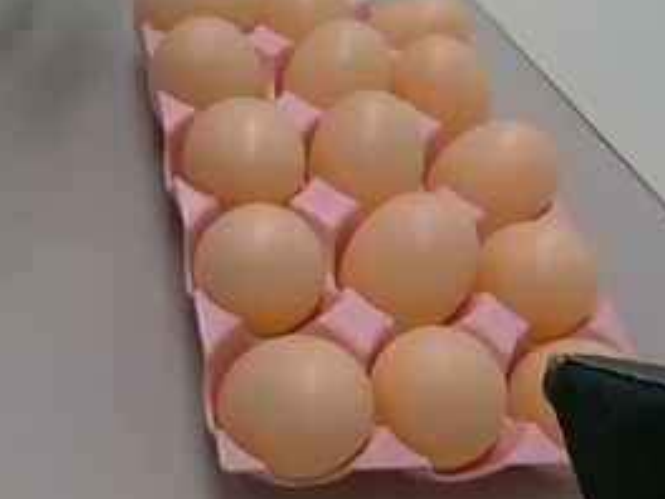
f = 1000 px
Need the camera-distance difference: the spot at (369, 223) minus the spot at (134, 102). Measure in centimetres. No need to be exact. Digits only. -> -7
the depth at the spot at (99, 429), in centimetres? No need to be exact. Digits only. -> 28
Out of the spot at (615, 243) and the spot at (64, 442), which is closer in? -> spot at (64, 442)
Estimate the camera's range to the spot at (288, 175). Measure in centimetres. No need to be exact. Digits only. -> 32
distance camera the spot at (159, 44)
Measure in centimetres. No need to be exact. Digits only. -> 35
